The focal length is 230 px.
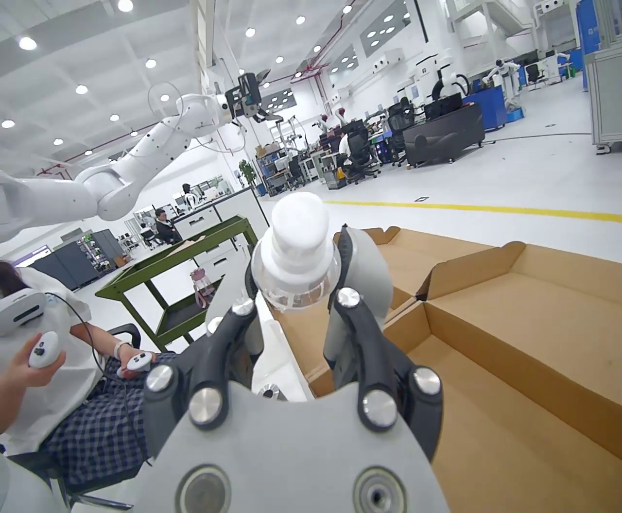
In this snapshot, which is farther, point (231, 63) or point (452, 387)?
point (231, 63)

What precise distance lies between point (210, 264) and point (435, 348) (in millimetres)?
2158

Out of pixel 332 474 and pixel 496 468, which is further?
pixel 496 468

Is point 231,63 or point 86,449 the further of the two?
point 231,63

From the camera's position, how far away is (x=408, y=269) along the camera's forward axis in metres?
0.470

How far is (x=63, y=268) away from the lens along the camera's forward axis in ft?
16.694

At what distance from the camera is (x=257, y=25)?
4.472m

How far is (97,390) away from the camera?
64.0 centimetres

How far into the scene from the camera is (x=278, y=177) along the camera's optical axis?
6338 millimetres

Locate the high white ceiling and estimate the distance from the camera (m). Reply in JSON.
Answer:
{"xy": [170, 32], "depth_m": 3.779}

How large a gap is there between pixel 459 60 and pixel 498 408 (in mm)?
7273

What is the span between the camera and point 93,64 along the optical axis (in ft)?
12.106

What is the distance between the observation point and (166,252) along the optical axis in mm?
1315

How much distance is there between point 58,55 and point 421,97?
221.87 inches

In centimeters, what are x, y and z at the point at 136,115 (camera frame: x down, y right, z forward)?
(-333.6, -412.0, 571.7)

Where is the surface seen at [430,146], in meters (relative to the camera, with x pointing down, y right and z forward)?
(-1.471, 1.907, 3.279)

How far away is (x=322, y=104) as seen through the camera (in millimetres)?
6796

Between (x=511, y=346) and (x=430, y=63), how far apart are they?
4.438 meters
